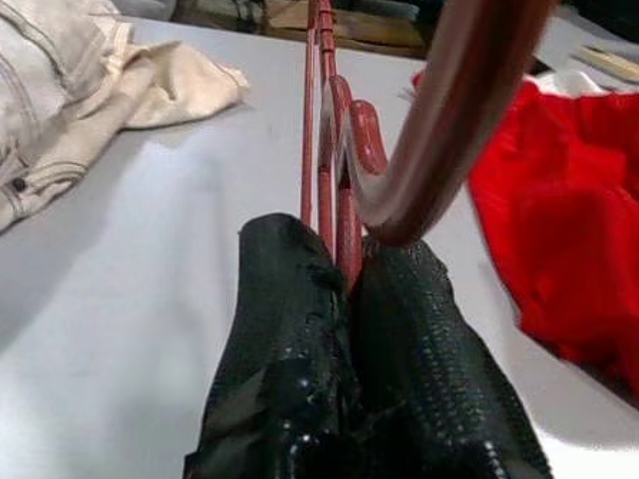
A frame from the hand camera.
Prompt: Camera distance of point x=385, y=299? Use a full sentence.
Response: From where the picture was taken, point x=385, y=299 is about 7.3 centimetres away.

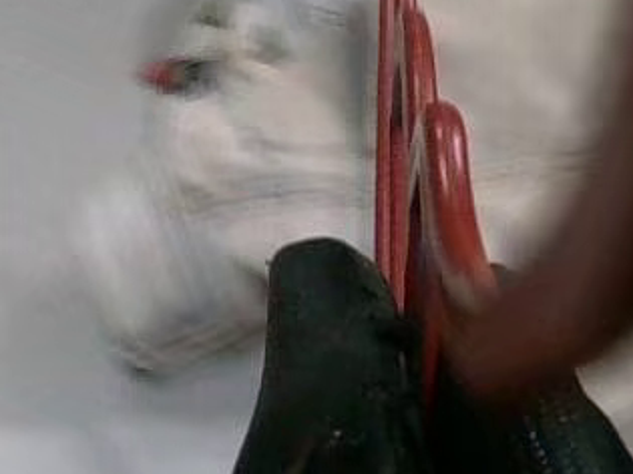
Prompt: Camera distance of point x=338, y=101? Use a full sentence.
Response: From where the picture was taken, point x=338, y=101 is about 28.8 centimetres away.

